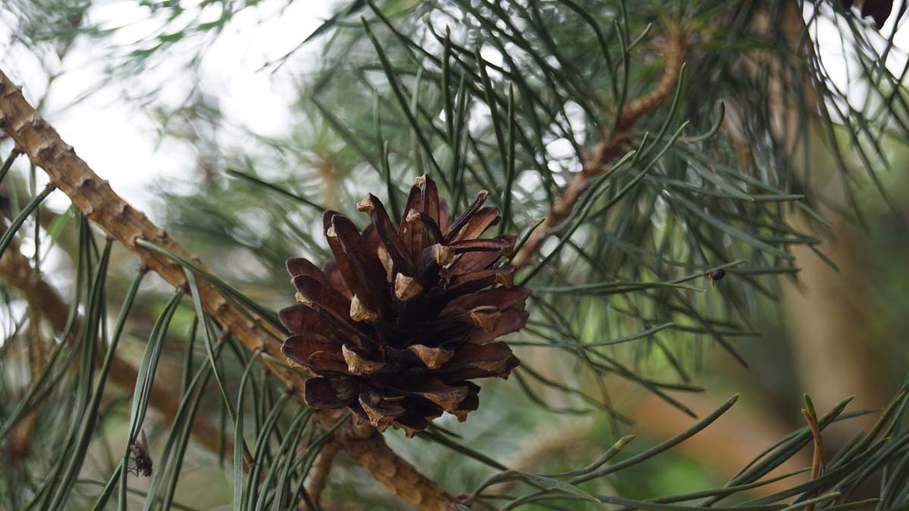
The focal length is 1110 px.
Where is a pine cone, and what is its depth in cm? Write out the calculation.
Location: (405, 313)
Edges: (307, 403), (498, 220)
Apparent span = √((498 − 307)² + (403 − 220)²) = 265 px
Physical span ≈ 4.5 cm
Distance from the camera = focal length × physical span / apparent span = 1110 × 4.5 / 265 = 18.8 cm
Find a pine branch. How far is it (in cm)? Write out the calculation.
Location: (609, 145)
Edges: (516, 266), (683, 35)
Apparent span = √((683 − 516)² + (266 − 35)²) = 285 px
Physical span ≈ 6.1 cm
Distance from the camera = focal length × physical span / apparent span = 1110 × 6.1 / 285 = 23.8 cm
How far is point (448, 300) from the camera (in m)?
0.190
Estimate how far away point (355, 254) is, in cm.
18.6
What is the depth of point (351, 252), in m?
0.185
